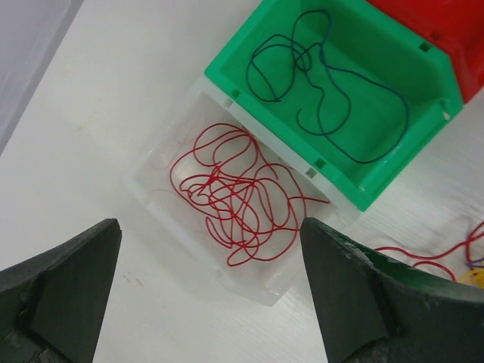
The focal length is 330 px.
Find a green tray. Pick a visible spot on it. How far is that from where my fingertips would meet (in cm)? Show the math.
Where the fingertips would meet: at (209, 223), depth ≈ 14.9 cm
Green tray: at (372, 47), depth ≈ 27.3 cm
Forward = object depth - fingertip depth = 27.3 - 14.9 = 12.4 cm
Right of the fingertips ≈ 13.5 cm
Down from the fingertips ≈ -13.2 cm
Straight-line distance = sqrt(forward^2 + right^2 + down^2) = sqrt(12.4^2 + 13.5^2 + (-13.2)^2) = 22.6 cm
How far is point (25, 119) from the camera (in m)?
0.42
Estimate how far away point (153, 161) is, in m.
0.30
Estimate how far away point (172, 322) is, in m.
0.36
